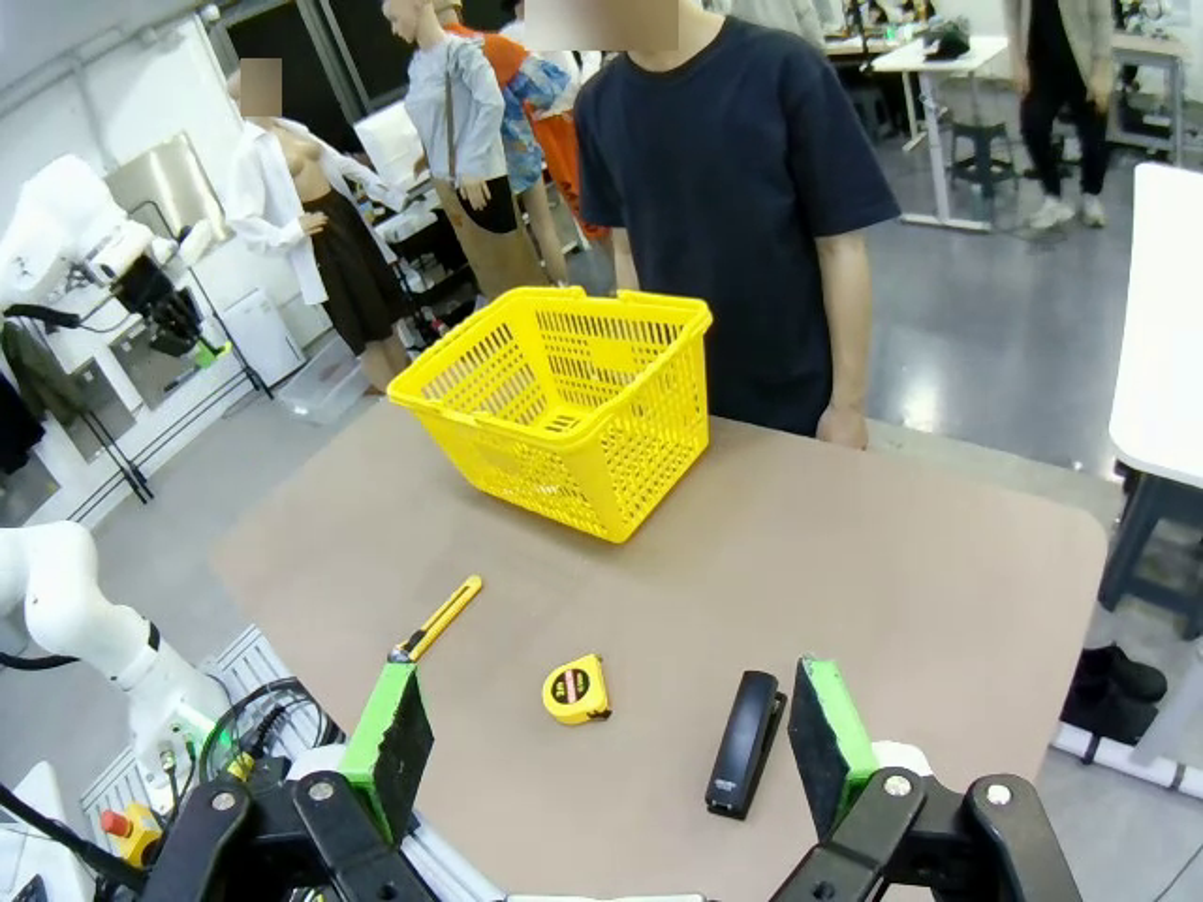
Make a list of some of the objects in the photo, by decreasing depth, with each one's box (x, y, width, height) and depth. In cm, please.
- clear plastic bin: [276, 338, 94, 87], 345.6 cm
- black stool: [951, 122, 68, 77], 298.3 cm
- white table: [872, 36, 136, 197], 258.2 cm
- clothed mannequin: [434, 0, 137, 284], 221.8 cm
- clothed mannequin: [224, 71, 190, 320], 204.3 cm
- clothed mannequin: [382, 0, 165, 299], 195.0 cm
- black stool: [1098, 474, 105, 167], 113.3 cm
- black shoe: [1060, 684, 98, 62], 109.9 cm
- black shoe: [1073, 645, 94, 58], 108.6 cm
- yellow plastic basket: [389, 288, 323, 255], 98.8 cm
- clothed mannequin: [577, 0, 321, 449], 74.9 cm
- white table: [1109, 163, 94, 600], 63.5 cm
- yellow tape measure: [543, 654, 68, 71], 60.6 cm
- black stapler: [705, 671, 83, 148], 51.0 cm

